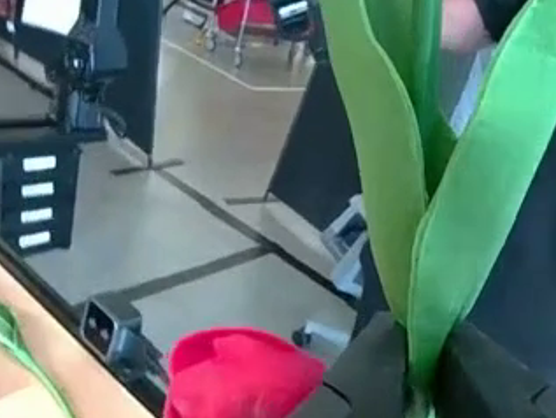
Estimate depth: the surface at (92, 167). Estimated at 283.7 cm.
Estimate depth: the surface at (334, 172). Estimated at 262.6 cm.
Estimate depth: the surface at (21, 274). Estimated at 61.9 cm.
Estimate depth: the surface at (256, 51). Estimated at 549.4 cm.
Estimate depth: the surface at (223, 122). Estimated at 383.8 cm.
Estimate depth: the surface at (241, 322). Estimated at 202.7 cm.
